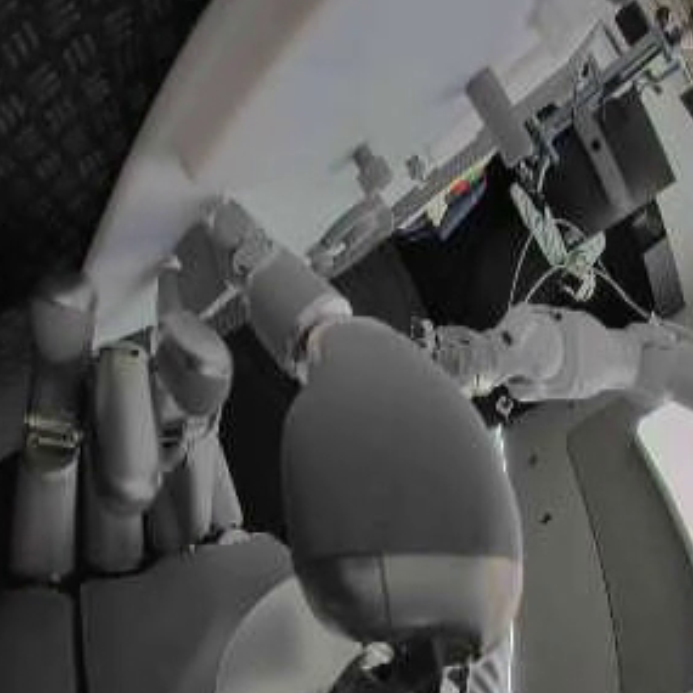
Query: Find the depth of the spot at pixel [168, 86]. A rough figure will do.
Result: About 2 inches.
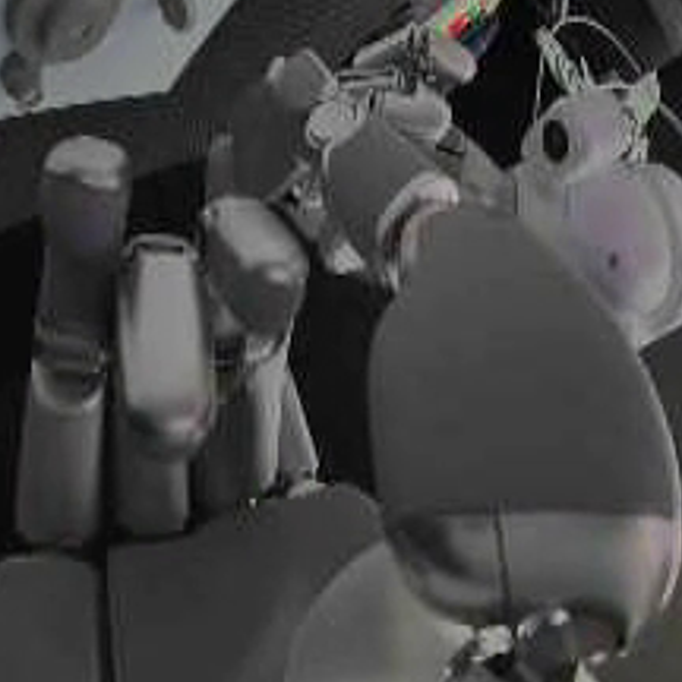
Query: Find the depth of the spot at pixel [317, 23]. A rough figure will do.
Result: About 17 inches.
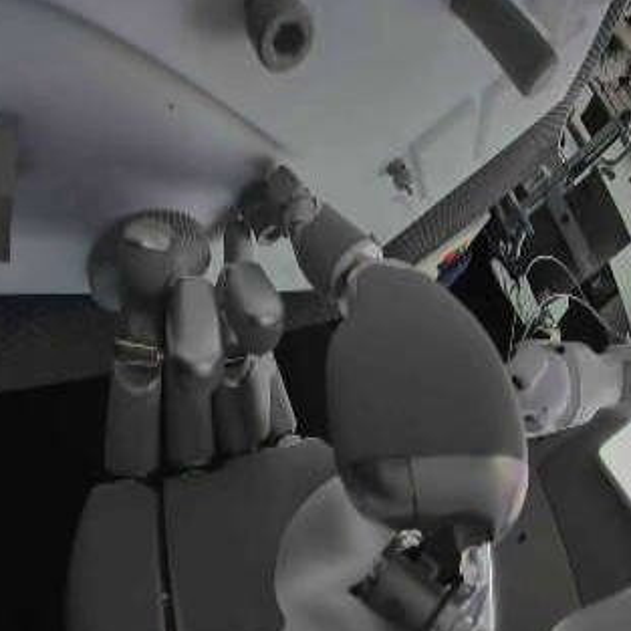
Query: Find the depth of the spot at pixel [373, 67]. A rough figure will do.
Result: About 3 inches.
